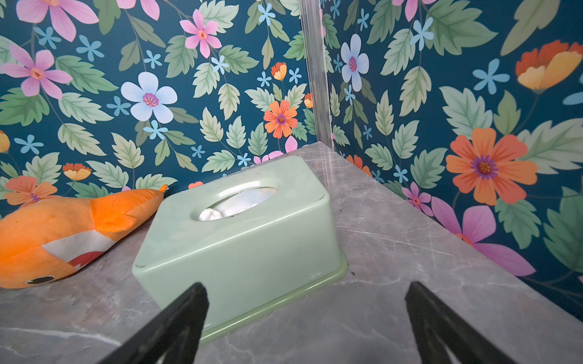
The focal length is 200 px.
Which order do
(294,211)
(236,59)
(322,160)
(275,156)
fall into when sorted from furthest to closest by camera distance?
(275,156) → (322,160) → (236,59) → (294,211)

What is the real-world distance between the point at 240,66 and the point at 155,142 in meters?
0.227

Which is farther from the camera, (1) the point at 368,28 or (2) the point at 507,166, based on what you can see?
(1) the point at 368,28

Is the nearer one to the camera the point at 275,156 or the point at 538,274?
the point at 538,274

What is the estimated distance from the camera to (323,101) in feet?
1.621

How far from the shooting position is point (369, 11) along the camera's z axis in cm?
30.9

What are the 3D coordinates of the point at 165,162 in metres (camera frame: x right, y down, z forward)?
(-0.285, -0.031, 0.436)

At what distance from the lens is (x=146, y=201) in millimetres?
345

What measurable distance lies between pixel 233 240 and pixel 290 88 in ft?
1.301

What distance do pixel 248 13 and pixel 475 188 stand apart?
459mm

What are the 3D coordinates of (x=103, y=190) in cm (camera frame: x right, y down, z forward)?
(-39.7, 2.4, 41.4)

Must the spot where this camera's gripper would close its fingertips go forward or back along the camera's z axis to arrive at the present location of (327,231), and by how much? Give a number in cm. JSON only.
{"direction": "forward", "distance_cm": 9.6}

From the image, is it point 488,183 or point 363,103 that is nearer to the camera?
point 488,183

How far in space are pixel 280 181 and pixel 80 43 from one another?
15.51 inches

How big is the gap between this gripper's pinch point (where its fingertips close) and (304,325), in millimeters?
131

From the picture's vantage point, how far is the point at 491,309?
19.2 centimetres

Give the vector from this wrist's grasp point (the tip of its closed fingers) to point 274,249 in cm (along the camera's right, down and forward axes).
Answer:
(-2.1, 0.8, 8.4)

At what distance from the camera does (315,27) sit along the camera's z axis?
1.410 feet

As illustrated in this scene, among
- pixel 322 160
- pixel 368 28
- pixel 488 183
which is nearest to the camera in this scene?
pixel 488 183

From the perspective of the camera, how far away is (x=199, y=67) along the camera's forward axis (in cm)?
39.4

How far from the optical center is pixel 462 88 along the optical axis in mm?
227

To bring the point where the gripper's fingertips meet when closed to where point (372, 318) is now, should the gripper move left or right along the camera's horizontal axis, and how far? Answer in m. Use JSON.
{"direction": "right", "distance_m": 0.071}

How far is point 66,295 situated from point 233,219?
0.295 m

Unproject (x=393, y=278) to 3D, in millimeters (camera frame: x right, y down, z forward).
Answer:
(103, 102, 222)

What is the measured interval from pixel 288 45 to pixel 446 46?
31.2 centimetres

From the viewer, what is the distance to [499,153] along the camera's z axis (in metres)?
0.215

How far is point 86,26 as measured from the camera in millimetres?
317
